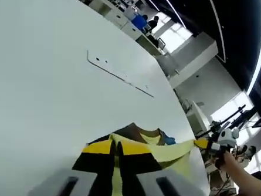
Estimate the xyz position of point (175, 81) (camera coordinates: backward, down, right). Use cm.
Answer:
(-431.6, -58.5, 167.2)

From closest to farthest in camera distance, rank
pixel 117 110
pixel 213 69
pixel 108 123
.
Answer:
pixel 108 123 < pixel 117 110 < pixel 213 69

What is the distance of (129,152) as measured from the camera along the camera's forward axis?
0.094 m

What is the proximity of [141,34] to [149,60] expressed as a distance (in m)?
1.681

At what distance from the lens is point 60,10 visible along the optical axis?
303 millimetres

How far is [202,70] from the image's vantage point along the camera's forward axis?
446.5cm

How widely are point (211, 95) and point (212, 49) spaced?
171.3cm

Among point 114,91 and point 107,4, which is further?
point 107,4

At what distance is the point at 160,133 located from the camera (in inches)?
13.05

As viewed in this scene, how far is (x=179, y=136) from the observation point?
0.466 meters

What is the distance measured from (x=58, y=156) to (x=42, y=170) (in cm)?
2.9

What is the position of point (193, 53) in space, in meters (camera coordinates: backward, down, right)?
(-3.720, -1.474, 2.260)

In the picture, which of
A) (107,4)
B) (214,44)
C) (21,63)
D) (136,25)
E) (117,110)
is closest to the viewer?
(21,63)

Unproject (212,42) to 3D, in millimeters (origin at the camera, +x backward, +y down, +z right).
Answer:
(-3268, -1825, 2932)

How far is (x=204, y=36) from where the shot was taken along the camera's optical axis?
11.494 ft

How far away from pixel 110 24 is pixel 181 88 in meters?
4.781

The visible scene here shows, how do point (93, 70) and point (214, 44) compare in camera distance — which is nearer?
point (93, 70)

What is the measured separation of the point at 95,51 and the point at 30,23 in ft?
0.654

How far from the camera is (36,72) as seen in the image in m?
0.146

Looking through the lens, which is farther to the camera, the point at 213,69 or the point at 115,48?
the point at 213,69

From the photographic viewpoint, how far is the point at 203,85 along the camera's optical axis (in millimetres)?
4321

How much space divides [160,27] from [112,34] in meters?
6.132

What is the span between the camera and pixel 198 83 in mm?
4467
